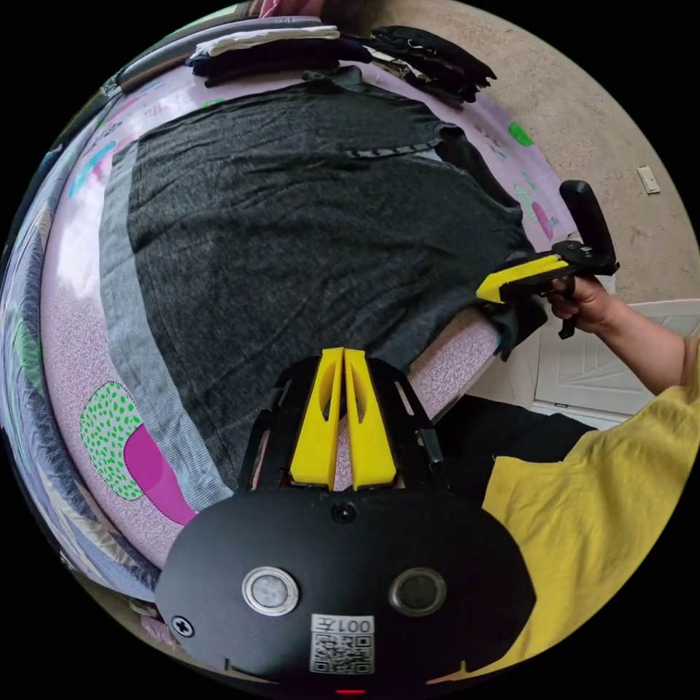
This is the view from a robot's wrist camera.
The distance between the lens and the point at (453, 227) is 20.6 cm.
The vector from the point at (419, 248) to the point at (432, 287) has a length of 4.3 cm.
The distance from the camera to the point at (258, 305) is 14.9 cm.
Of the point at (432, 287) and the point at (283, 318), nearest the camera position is the point at (283, 318).
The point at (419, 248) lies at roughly 18.6 cm from the camera.
